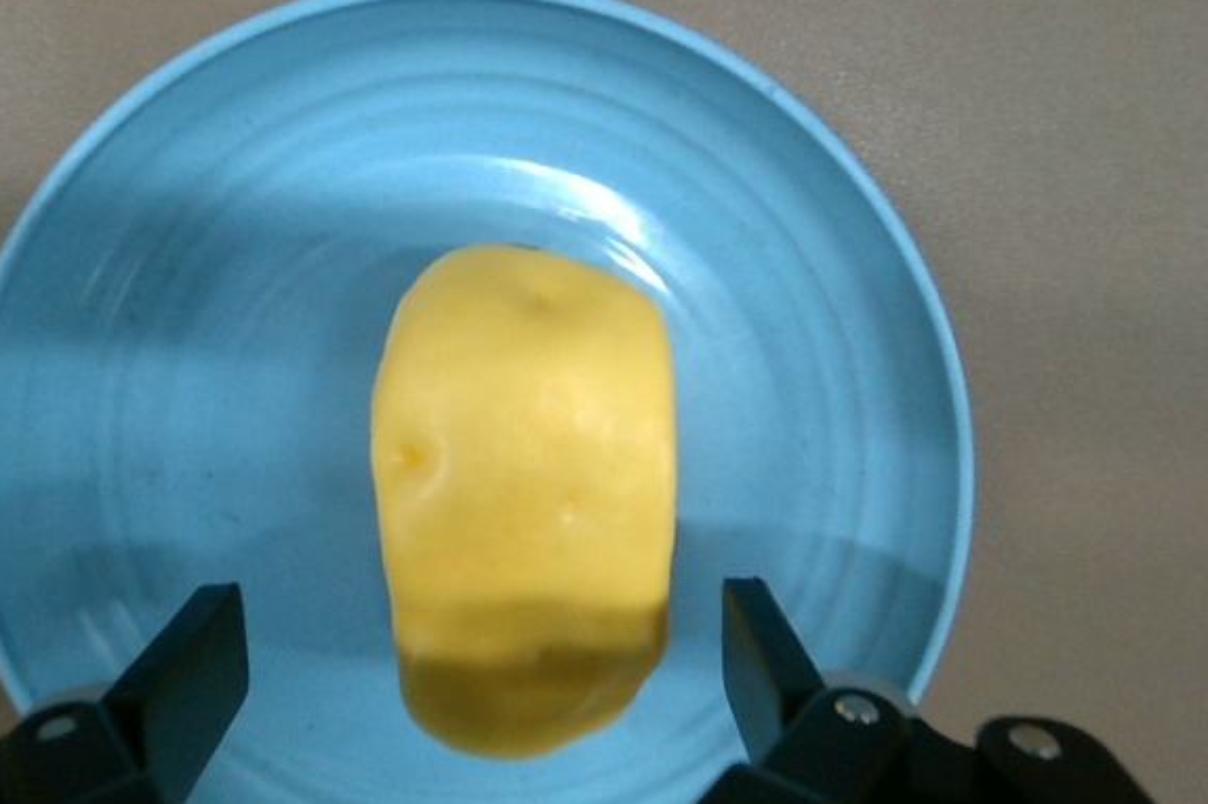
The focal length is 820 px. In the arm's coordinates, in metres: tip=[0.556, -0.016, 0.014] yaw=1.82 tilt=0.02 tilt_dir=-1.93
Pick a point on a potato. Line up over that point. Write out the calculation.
Potato: pixel (525, 510)
Going straight down, the gripper lands at: (485, 609)
Gap right in the picture: about 0.009 m
Gap up in the picture: about 0.032 m
Picture right, in the arm's axes = (cos(yaw), sin(yaw)) = (cos(1.82), sin(1.82)) = (-0.247, 0.969)
Picture up, in the arm's axes = (-sin(yaw), cos(yaw)) = (-0.969, -0.247)
Move = gap right * picture right + gap up * picture up = 0.009 * (-0.247, 0.969) + 0.032 * (-0.969, -0.247) = (-0.033, 0.001) m
New position = tip + move = (0.556, -0.016) + (-0.033, 0.001) = (0.523, -0.015) m
Length of the move = sqrt((-0.033)^2 + 0.001^2) = 0.033 m
Lined up already (within 0.02 m)? 0.033 >= 0.02, so no
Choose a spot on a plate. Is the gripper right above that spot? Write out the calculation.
Plate: pixel (135, 375)
Going straight down, the gripper lands at: (485, 609)
Gap right in the picture: about -0.070 m
Gap up in the picture: about 0.048 m
Picture right, in the arm's axes = (cos(yaw), sin(yaw)) = (cos(1.82), sin(1.82)) = (-0.247, 0.969)
Picture up, in the arm's axes = (-sin(yaw), cos(yaw)) = (-0.969, -0.247)
Move = gap right * picture right + gap up * picture up = -0.070 * (-0.247, 0.969) + 0.048 * (-0.969, -0.247) = (-0.029, -0.080) m
New position = tip + move = (0.556, -0.016) + (-0.029, -0.080) = (0.527, -0.096) m
Length of the move = sqrt((-0.029)^2 + (-0.080)^2) = 0.085 m
Lined up (within 0.02 m)? 0.085 >= 0.02, so no
